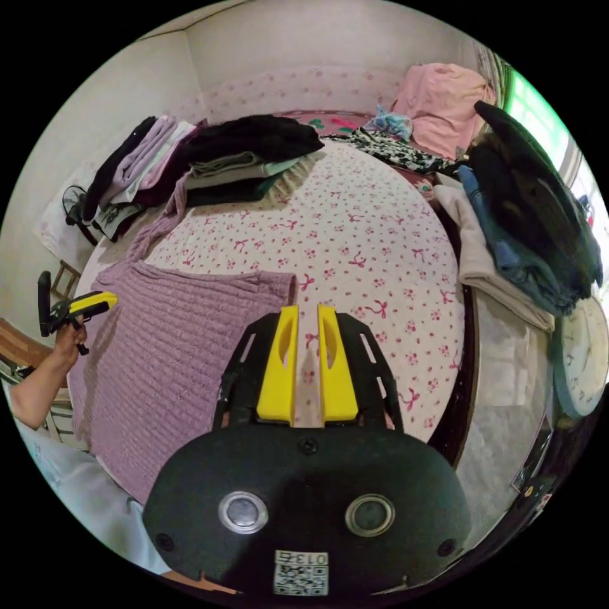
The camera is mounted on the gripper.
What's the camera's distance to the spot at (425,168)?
It's about 20.5 in away.
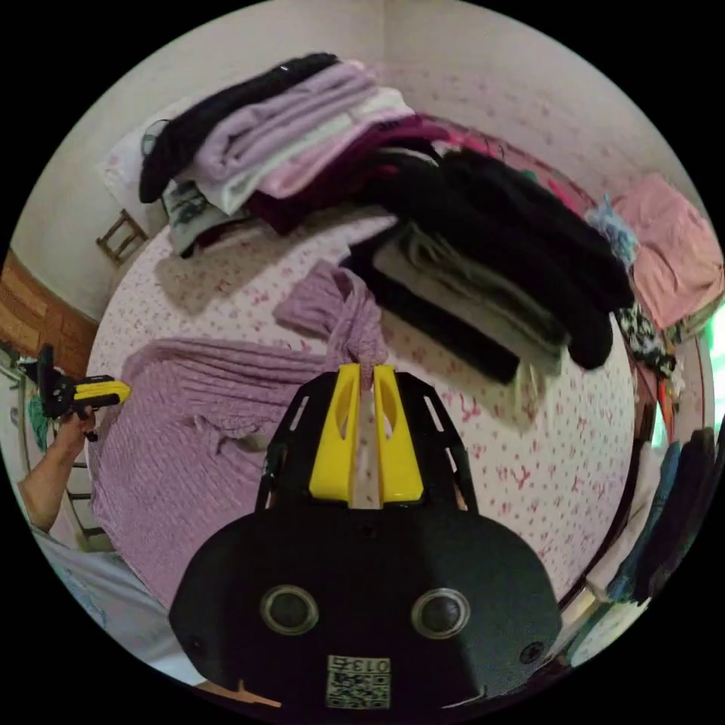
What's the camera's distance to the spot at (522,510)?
It's about 7.2 in away.
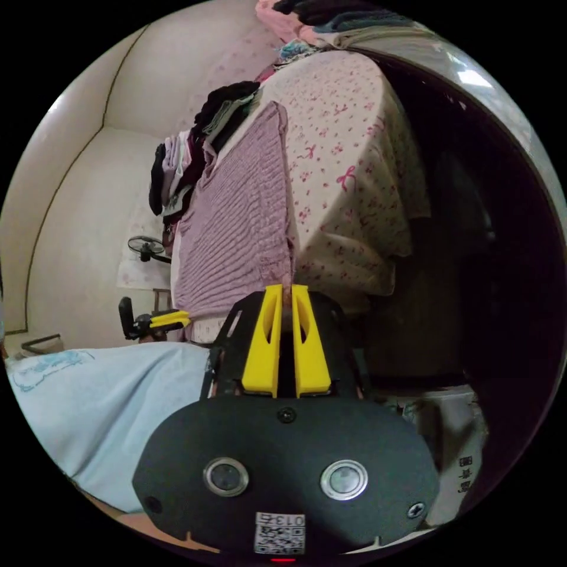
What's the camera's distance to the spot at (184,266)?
It's about 22.3 in away.
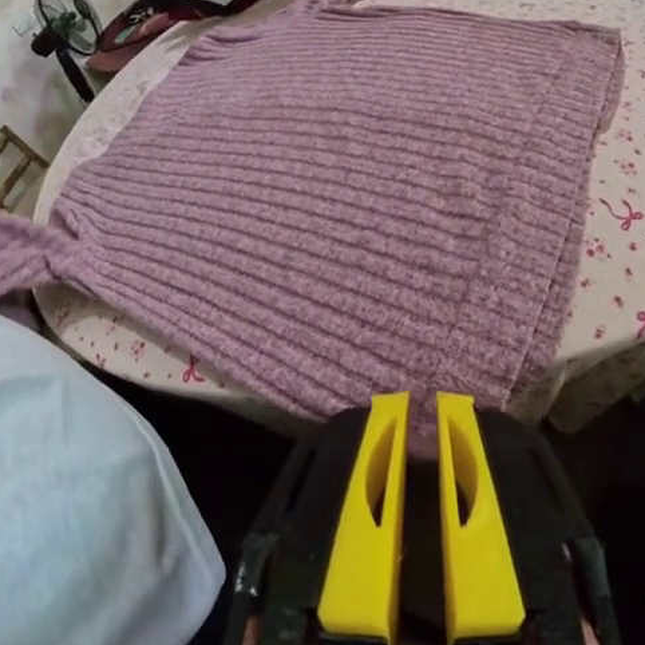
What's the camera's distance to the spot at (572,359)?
It's about 7.4 in away.
